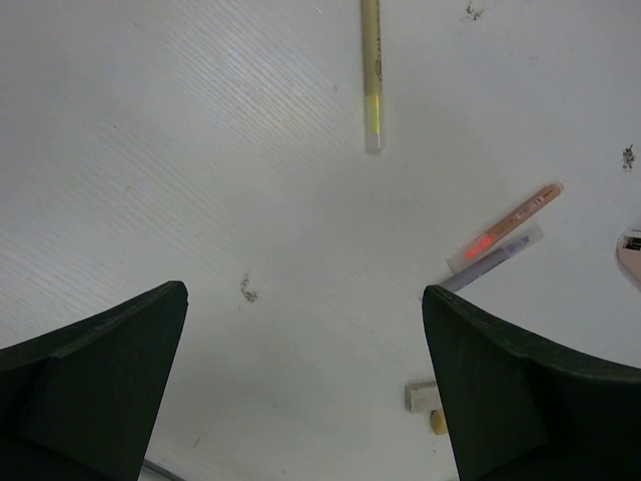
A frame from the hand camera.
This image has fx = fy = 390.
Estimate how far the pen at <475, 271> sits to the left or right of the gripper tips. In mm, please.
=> 134 mm to the right.
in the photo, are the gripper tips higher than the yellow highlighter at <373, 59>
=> No.
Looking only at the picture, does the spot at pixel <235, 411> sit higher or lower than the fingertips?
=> Lower.
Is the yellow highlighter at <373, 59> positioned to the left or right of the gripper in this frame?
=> Right.
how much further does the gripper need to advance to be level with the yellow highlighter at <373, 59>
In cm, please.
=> 19.6 cm.
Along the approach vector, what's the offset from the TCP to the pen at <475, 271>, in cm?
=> 10.5 cm.
